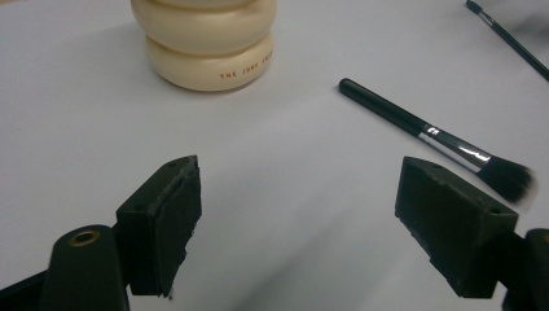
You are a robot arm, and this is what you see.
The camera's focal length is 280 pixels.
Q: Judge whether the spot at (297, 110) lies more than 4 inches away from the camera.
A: Yes
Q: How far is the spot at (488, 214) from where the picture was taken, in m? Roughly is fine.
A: 0.07 metres
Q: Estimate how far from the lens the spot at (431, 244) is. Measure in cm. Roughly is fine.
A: 8 centimetres
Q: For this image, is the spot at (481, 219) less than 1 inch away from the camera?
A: No
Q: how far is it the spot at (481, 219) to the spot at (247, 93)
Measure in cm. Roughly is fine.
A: 19 centimetres
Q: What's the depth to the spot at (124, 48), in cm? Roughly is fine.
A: 25 centimetres
